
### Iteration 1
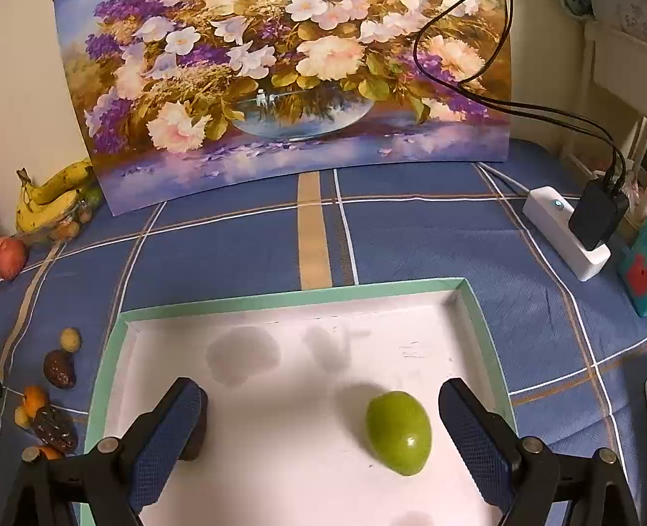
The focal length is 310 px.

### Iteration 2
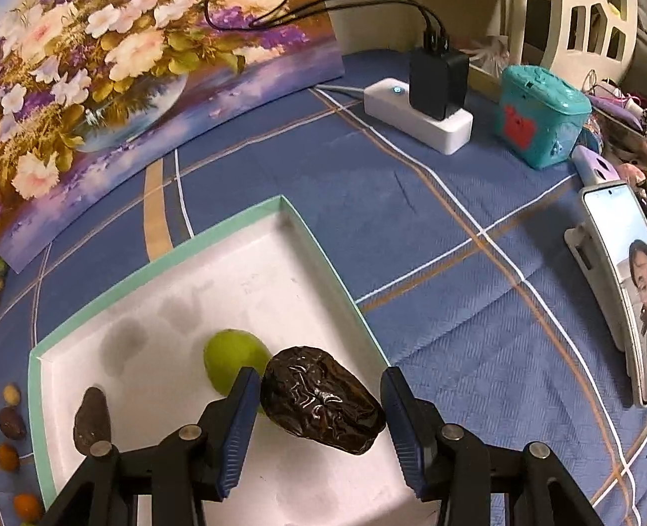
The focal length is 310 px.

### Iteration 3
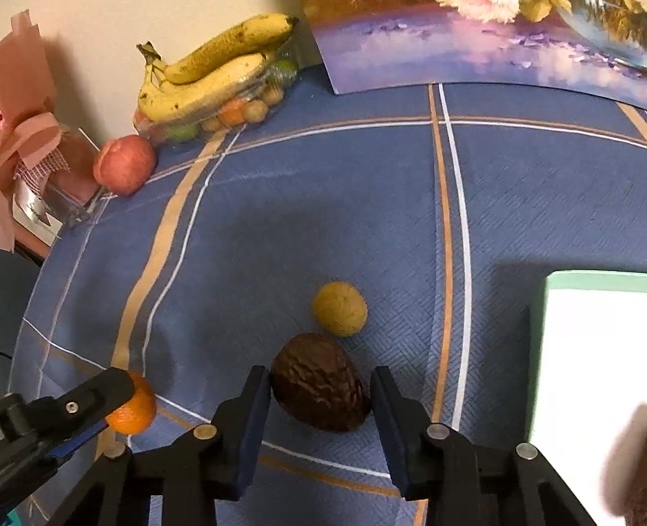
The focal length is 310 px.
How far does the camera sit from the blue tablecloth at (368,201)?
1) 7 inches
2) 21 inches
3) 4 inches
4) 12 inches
1
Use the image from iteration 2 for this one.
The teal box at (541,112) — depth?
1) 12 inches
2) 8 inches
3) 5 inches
2
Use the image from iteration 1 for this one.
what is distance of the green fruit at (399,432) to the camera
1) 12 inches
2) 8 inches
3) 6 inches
3
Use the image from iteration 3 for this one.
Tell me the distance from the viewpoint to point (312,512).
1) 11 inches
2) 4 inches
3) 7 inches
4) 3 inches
2
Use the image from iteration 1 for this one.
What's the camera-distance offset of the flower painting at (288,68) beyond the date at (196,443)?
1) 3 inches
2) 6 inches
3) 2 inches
2
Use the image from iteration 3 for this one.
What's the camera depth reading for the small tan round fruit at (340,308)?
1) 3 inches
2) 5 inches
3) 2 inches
2
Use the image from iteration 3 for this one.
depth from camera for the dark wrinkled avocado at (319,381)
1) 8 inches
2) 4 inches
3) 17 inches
2
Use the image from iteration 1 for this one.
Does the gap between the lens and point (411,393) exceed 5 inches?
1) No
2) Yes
2
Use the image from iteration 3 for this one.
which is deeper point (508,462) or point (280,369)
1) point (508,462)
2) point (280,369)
2
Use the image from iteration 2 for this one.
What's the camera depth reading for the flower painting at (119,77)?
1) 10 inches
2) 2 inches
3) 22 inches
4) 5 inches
1
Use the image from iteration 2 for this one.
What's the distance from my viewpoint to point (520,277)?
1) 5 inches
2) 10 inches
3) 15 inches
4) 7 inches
4
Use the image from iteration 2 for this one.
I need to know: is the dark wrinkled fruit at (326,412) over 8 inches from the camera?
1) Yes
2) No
2
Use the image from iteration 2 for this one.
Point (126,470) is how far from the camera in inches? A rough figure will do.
2 inches.
